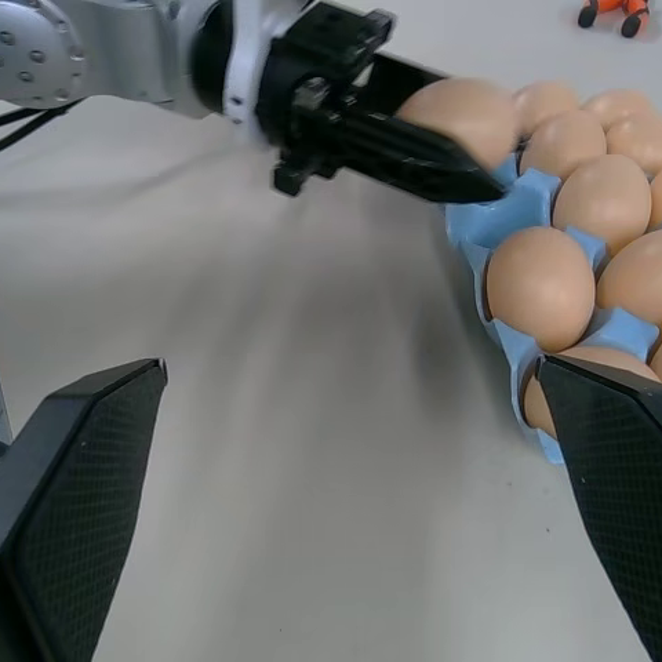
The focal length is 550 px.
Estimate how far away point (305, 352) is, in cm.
23.6
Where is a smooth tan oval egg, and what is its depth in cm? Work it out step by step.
Location: (603, 199)
Edges: (567, 180), (647, 219)
Size in pixels = √((647 - 567)² + (219 - 180)²) = 89 px
Real size ≈ 3.8 cm
Distance = focal length · real size / size in pixels = 550 · 3.8 / 89 = 23.5 cm
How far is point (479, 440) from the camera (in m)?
0.209
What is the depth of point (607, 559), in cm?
8.0
